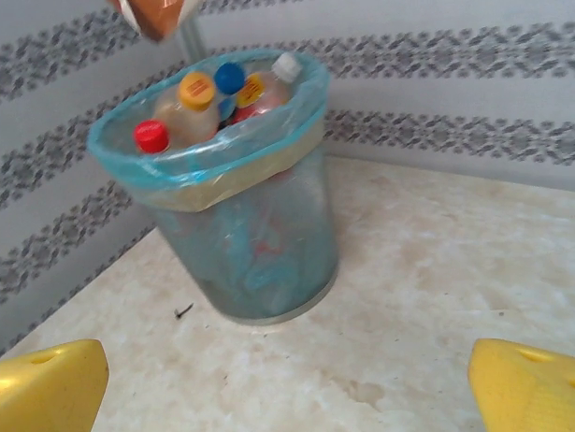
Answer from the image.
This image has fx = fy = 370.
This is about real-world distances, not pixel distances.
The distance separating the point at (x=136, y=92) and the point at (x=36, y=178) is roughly 9.8 inches.
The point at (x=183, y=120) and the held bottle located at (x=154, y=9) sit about 5.4 inches from each other.
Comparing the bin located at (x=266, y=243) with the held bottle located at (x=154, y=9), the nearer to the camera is the held bottle.
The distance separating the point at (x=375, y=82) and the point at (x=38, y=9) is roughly 21.8 inches.
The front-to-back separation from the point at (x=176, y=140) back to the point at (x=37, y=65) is 8.9 inches.
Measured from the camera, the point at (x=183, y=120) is 13.6 inches away.
